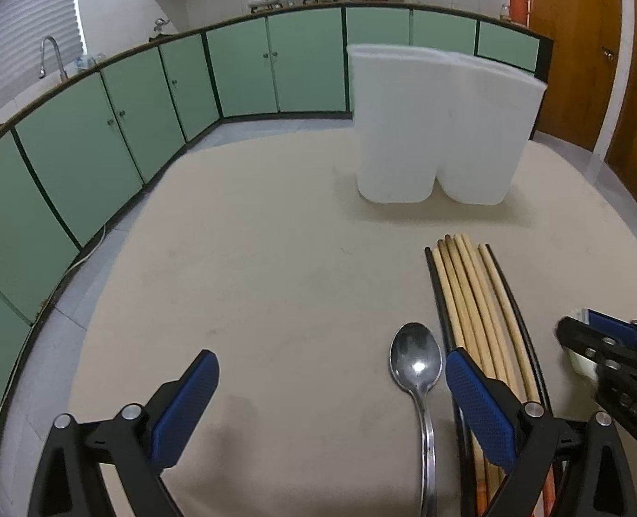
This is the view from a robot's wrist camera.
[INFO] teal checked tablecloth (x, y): Not found.
[INFO] can see the chopsticks: Yes.
